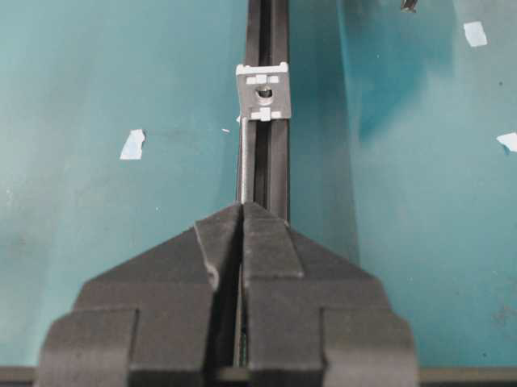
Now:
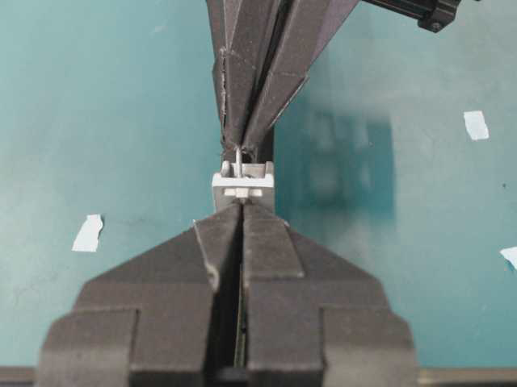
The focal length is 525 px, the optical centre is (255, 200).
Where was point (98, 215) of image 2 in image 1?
[140, 130]
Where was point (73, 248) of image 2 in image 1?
[121, 157]
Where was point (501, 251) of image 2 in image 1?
[498, 138]
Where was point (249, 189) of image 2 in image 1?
[267, 75]
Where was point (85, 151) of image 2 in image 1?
[124, 79]
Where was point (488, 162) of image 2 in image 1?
[486, 65]
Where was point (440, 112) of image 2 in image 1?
[442, 25]
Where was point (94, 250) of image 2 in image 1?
[139, 158]
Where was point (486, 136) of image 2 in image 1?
[485, 43]
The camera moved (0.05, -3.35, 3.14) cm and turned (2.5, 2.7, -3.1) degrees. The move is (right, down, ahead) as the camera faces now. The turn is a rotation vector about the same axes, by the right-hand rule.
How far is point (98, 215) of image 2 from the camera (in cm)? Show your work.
Same point in image 1: (140, 130)
Lens distortion: small
Corrected for the turn = (140, 130) rotated by (-2.5, -2.7, 3.1) degrees = (118, 146)
Shift in y = 146 - 215 = -69 px
Pixels from centre = 146 - 200 = -54 px
Depth = (focal length * move down - pixels from centre * move ahead) / shift = (525 * (-3.35) - (-54) * 3.14) / (-69) = (-1758.75 - (-169.56)) / (-69) = -1589.19 / (-69) = 23.0 cm
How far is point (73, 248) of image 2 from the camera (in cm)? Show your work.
Same point in image 1: (121, 157)
Lens distortion: small
Corrected for the turn = (121, 157) rotated by (-2.5, -2.7, 3.1) degrees = (97, 172)
Shift in y = 172 - 248 = -76 px
Pixels from centre = 172 - 200 = -28 px
Depth = (focal length * move down - pixels from centre * move ahead) / shift = (525 * (-3.35) - (-28) * 3.14) / (-76) = (-1758.75 - (-87.92)) / (-76) = -1670.83 / (-76) = 22.0 cm
